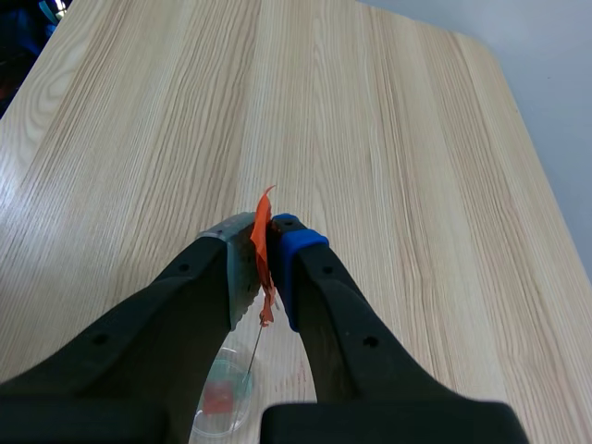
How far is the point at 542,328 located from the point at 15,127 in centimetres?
51.8

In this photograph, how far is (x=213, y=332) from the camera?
0.097m

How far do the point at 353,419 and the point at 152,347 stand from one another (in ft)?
0.138

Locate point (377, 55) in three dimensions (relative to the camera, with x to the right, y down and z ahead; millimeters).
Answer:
(107, -229, 502)

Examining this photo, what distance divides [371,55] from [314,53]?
0.289 feet

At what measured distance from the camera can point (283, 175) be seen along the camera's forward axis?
14.16 inches

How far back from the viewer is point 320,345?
7.9 cm

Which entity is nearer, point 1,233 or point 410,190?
point 1,233

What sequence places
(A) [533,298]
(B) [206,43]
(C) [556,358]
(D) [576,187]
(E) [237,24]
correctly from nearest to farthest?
1. (C) [556,358]
2. (A) [533,298]
3. (B) [206,43]
4. (E) [237,24]
5. (D) [576,187]

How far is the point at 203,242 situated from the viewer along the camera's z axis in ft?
0.331

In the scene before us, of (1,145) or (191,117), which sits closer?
(1,145)

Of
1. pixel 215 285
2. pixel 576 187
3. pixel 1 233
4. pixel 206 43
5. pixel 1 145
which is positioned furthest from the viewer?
pixel 576 187

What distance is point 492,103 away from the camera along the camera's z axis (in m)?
0.520

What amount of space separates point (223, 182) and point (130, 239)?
9.5cm

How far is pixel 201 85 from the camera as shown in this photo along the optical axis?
388 mm

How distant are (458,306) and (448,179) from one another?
152 mm

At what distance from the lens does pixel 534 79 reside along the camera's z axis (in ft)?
1.932

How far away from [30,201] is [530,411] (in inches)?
17.63

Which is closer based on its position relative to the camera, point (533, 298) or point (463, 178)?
point (533, 298)

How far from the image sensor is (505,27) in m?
0.571

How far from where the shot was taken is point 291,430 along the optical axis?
0.042 meters

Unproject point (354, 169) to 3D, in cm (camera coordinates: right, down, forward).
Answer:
(5.7, -5.4, 38.8)

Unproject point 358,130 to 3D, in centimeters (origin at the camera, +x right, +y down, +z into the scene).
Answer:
(6.6, -10.3, 41.9)
